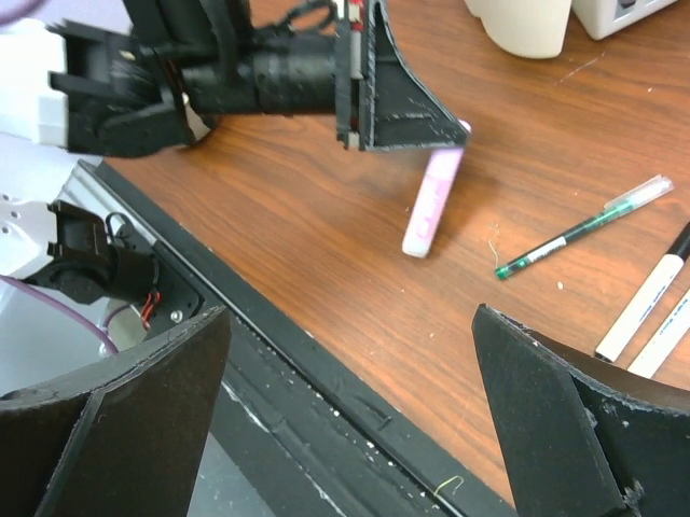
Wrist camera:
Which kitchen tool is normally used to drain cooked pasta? A colander
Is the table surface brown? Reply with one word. Yes
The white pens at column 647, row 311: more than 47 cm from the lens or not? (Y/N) N
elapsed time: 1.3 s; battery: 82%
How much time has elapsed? The elapsed time is 1.3 s.
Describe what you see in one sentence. A black robot arm reaches over a wooden table toward a pink and white stick-shaped item, with a green pen and two white markers lying nearby.
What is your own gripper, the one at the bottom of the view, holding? Nothing, it's empty
